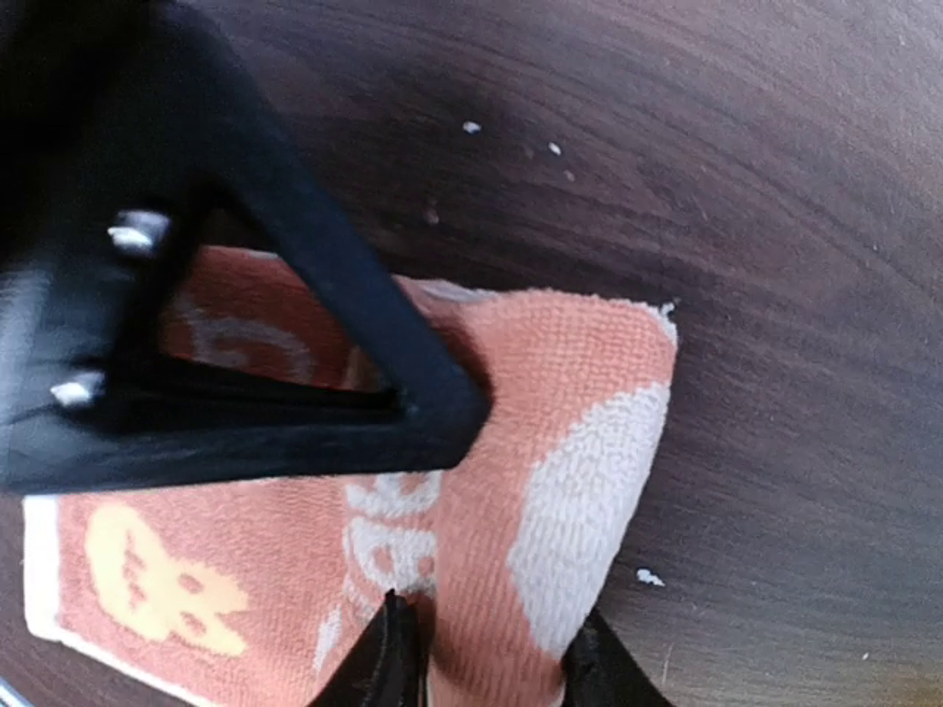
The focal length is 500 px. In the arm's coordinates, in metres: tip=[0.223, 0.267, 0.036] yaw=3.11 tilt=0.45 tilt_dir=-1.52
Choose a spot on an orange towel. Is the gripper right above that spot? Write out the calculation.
Orange towel: pixel (230, 592)
Where the gripper would land: (487, 618)
Offset right in the image ≈ -0.064 m
Offset up in the image ≈ -0.004 m
Image right, in the arm's axes = (cos(yaw), sin(yaw)) = (cos(3.11), sin(3.11)) = (-1.000, 0.032)
Image up, in the arm's axes = (-sin(yaw), cos(yaw)) = (-0.032, -1.000)
Move = offset right × image right + offset up × image up = -0.064 × (-1.000, 0.032) + (-0.004) × (-0.032, -1.000) = (0.064, 0.002) m
Target = tip + move = (0.223, 0.267) + (0.064, 0.002) = (0.287, 0.269) m
Distance to move = √(0.064² + 0.002²) = 0.064 m
Lined up (within 0.02 m)? 0.064 ≥ 0.02, so no
